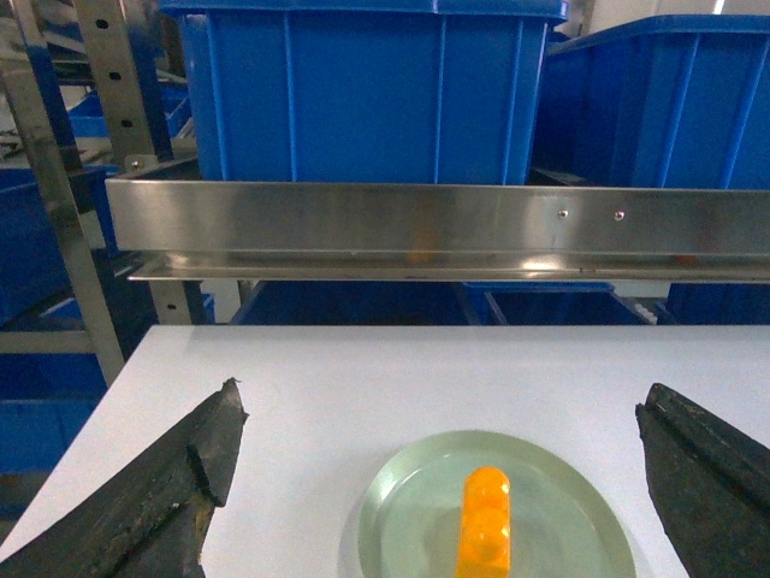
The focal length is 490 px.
* **TCP lateral offset to the blue bin at (356, 90):** left by 0.041 m
* **Wrist image vertical direction from the gripper's centerline for the green plate:** down
* **the green plate horizontal side vs hand:** right
* **horizontal and vertical end effector correction for the yellow block:** right by 0.047 m and down by 0.198 m
* **TCP to the blue bin at (356, 90) along tool axis:** 0.394 m
* **the yellow block forward distance from tips along the gripper's axis:** 0.110 m
* **axial distance tip to the green plate:** 0.137 m
